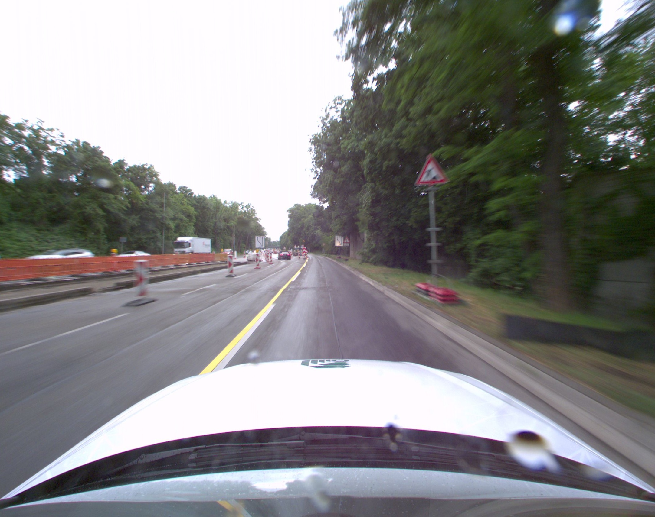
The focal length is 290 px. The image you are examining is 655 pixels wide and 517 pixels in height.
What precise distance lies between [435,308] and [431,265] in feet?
51.9

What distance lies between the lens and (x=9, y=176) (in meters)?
29.3

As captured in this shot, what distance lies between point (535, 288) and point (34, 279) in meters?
20.3

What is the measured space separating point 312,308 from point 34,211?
1482 inches

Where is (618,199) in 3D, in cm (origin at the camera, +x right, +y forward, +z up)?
(804, 826, 161)

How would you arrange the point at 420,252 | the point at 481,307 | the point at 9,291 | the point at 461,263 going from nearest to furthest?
the point at 481,307
the point at 9,291
the point at 461,263
the point at 420,252

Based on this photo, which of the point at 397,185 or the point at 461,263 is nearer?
the point at 461,263

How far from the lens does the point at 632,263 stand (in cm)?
814

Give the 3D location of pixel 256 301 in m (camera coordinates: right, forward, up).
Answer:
(-2.11, 8.74, -1.26)

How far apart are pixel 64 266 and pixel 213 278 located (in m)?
7.97

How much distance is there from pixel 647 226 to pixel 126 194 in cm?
5324

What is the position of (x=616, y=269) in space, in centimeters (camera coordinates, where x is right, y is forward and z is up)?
(797, 830, -29)

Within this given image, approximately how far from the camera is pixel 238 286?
1253cm

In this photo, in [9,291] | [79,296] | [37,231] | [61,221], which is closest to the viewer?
[79,296]

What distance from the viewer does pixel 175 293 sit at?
34.1 feet

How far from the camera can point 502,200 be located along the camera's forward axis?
21.9ft

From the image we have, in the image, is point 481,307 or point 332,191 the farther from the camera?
point 332,191

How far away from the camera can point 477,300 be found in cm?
749

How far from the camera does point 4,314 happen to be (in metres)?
7.56

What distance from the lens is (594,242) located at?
27.7 feet

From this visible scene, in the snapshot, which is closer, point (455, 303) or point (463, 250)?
point (455, 303)

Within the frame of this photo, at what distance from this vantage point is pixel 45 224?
3068cm

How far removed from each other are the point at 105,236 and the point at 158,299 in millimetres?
36762
